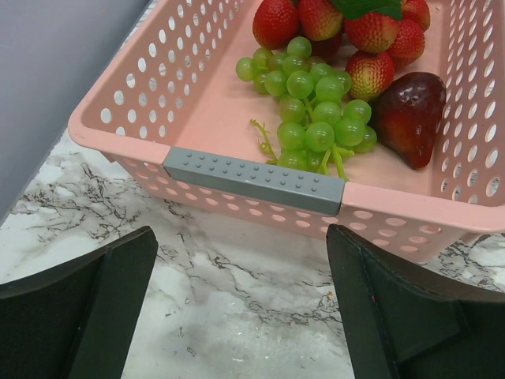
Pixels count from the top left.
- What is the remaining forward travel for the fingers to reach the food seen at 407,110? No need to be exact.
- The food seen at 407,110: 82 millimetres.
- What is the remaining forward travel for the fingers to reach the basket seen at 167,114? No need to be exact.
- The basket: 115 millimetres.
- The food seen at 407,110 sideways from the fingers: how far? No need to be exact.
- From here, 104 millimetres to the right.
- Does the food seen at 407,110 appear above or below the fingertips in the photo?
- In the photo, the food seen at 407,110 is above the fingertips.
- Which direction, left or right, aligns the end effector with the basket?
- Confirmed: left.
